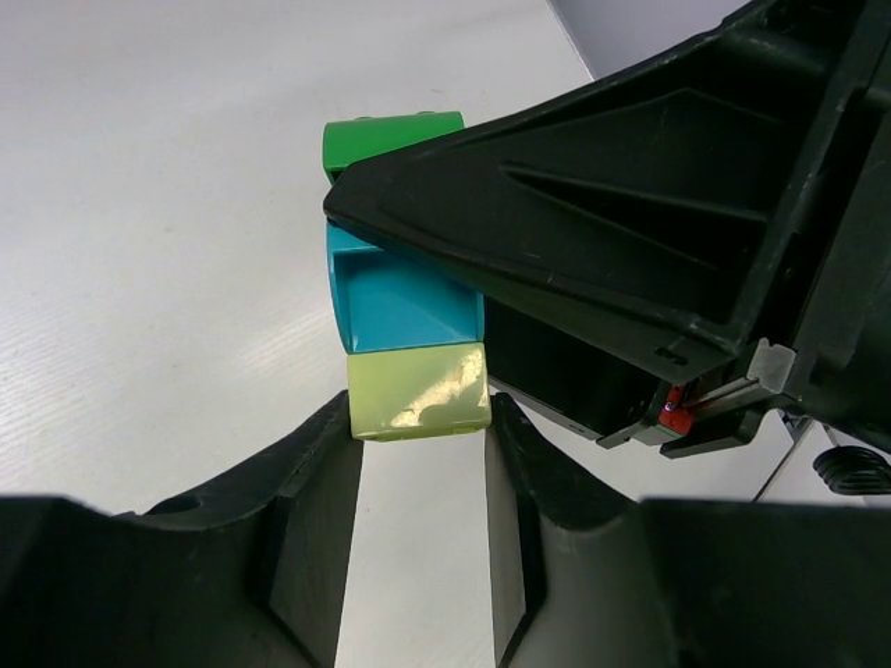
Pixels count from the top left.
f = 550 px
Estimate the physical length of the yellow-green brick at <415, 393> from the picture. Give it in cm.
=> I'd put the yellow-green brick at <415, 393> at 3 cm.
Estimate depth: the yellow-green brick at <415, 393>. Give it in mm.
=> The camera is 119 mm from the yellow-green brick at <415, 393>.
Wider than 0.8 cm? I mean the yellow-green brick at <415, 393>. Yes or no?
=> Yes
